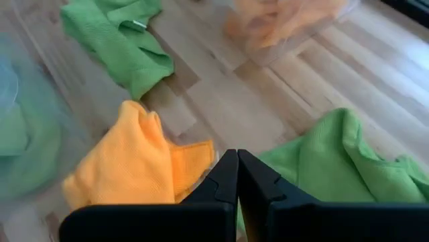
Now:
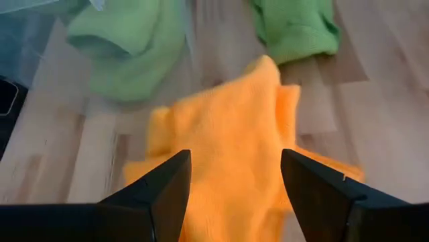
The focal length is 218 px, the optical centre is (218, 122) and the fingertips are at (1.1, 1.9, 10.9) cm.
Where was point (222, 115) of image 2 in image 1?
[112, 158]
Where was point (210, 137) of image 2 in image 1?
[112, 176]
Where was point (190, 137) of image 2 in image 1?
[99, 184]
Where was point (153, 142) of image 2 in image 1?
[75, 203]
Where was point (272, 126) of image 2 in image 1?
[149, 146]
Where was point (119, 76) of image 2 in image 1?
[16, 174]
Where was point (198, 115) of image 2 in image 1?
[96, 166]
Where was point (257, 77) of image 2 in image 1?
[123, 121]
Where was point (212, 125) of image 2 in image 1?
[109, 168]
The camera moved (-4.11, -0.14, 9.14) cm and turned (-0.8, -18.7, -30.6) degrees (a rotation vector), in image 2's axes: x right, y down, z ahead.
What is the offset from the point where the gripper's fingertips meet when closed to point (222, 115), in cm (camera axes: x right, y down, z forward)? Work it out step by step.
In image 1: (112, 158)
Lens distortion: small
With the camera's turn undone = (112, 158) rotated by (0.8, 18.7, 30.6) degrees = (185, 116)
Disparity in x = 185 − 222 = -37 px
Pixels from centre = 185 − 218 = -33 px
Depth = (focal length × move right − pixels from centre × move ahead) ÷ disparity = (218 × (-4.11) − (-33) × 9.14) ÷ (-37) = (-895.98 − (-301.62)) ÷ (-37) = -594.36 ÷ (-37) = 16.1 cm
Right of the camera = (x − centre x) × depth ÷ focal length = (222 − 218) × 16.1 ÷ 218 = 0.3 cm
Down from the camera = (y − centre y) × depth ÷ focal length = (115 − 122) × 16.1 ÷ 218 = -0.5 cm
From the fingertips = (right, down, depth) − fingertips = (0.3, -0.5, 16.1) − (1.1, 1.9, 10.9) = (-0.8, -2.4, 5.2) cm
If I closed now, would that point be between the fingertips? no
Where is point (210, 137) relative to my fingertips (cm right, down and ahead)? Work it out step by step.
In image 1: (112, 176)
Lens distortion: small
With the camera's turn undone = (112, 176) rotated by (0.8, 18.7, 30.6) degrees = (177, 130)
Disparity in x = 177 − 210 = -33 px
Pixels from centre = 177 − 218 = -41 px
Depth = (focal length × move right − pixels from centre × move ahead) ÷ disparity = (218 × (-4.11) − (-41) × 9.14) ÷ (-33) = (-895.98 − (-374.74)) ÷ (-33) = -521.24 ÷ (-33) = 15.8 cm
Right of the camera = (x − centre x) × depth ÷ focal length = (210 − 218) × 15.8 ÷ 218 = -0.6 cm
Down from the camera = (y − centre y) × depth ÷ focal length = (137 − 122) × 15.8 ÷ 218 = 1.1 cm
From the fingertips = (right, down, depth) − fingertips = (-0.6, 1.1, 15.8) − (1.1, 1.9, 10.9) = (-1.7, -0.8, 4.9) cm
If I closed now, would that point be between the fingertips? no
